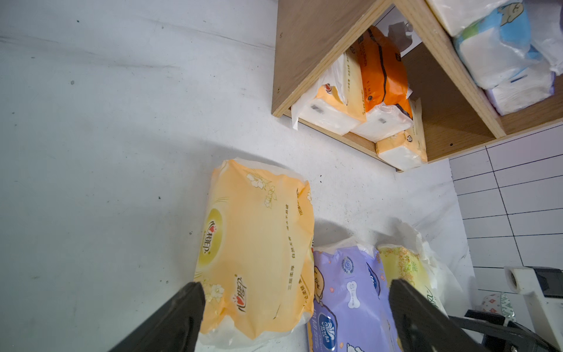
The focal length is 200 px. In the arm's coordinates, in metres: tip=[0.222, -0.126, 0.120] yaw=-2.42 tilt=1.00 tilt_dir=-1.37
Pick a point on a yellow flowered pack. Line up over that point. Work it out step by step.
Yellow flowered pack: at (255, 274)
Going straight down, the gripper lands at: (239, 277)
Gap right in the image ≈ 0.012 m
Gap up in the image ≈ 0.001 m
Image right, in the arm's axes = (cos(yaw), sin(yaw)) = (cos(-2.42), sin(-2.42)) = (-0.751, -0.661)
Image up, in the arm's axes = (-sin(yaw), cos(yaw)) = (0.661, -0.751)
Move = gap right × image right + gap up × image up = 0.012 × (-0.751, -0.661) + 0.001 × (0.661, -0.751) = (-0.008, -0.009) m
New position = tip + move = (0.222, -0.126) + (-0.008, -0.009) = (0.214, -0.135) m
Length of the move = √((-0.008)² + (-0.009)²) = 0.012 m
Lined up before the move (within 0.02 m)? 0.012 < 0.02, so yes
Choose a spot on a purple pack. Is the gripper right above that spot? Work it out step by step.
Purple pack: at (350, 324)
Going straight down, the gripper lands at: (239, 277)
Gap right in the image ≈ 0.111 m
Gap up in the image ≈ -0.043 m
Image right, in the arm's axes = (cos(yaw), sin(yaw)) = (cos(-2.42), sin(-2.42)) = (-0.751, -0.661)
Image up, in the arm's axes = (-sin(yaw), cos(yaw)) = (0.661, -0.751)
Move = gap right × image right + gap up × image up = 0.111 × (-0.751, -0.661) + (-0.043) × (0.661, -0.751) = (-0.112, -0.041) m
New position = tip + move = (0.222, -0.126) + (-0.112, -0.041) = (0.110, -0.167) m
Length of the move = √((-0.112)² + (-0.041)²) = 0.119 m
Lined up (within 0.02 m)? 0.119 ≥ 0.02, so no
